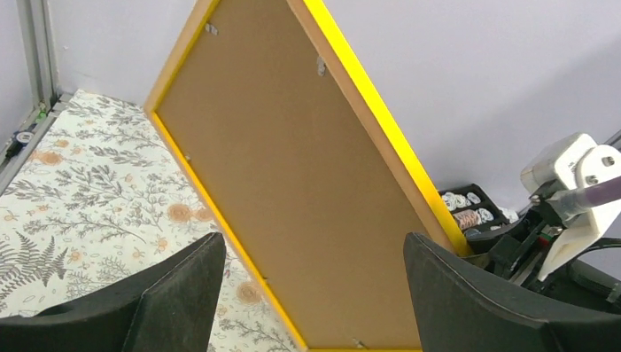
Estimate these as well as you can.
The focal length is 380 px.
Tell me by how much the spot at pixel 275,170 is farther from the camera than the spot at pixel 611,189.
223 mm
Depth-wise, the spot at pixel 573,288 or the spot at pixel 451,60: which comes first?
the spot at pixel 573,288
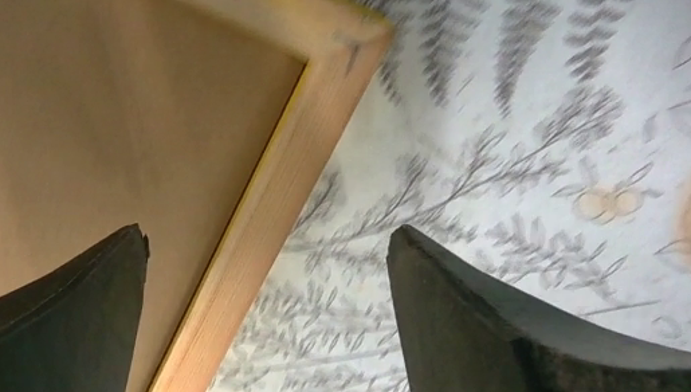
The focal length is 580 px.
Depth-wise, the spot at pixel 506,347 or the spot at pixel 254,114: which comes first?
the spot at pixel 506,347
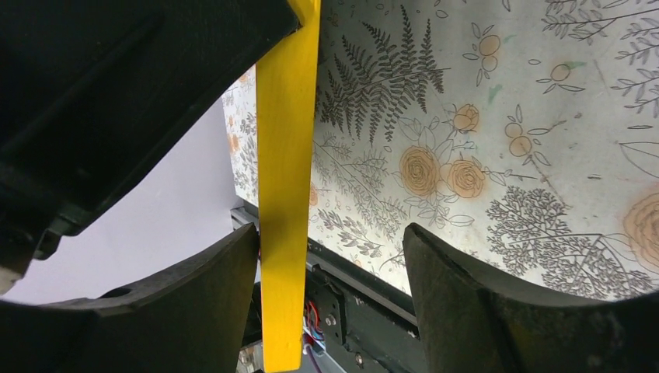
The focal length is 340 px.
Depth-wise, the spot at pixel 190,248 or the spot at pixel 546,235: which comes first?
the spot at pixel 546,235
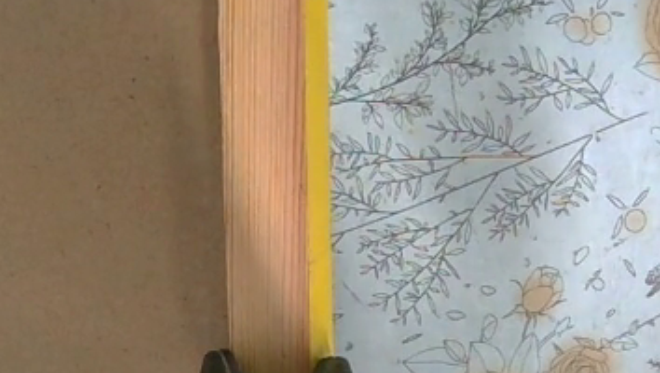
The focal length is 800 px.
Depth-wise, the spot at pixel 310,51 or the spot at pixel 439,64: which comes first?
the spot at pixel 310,51
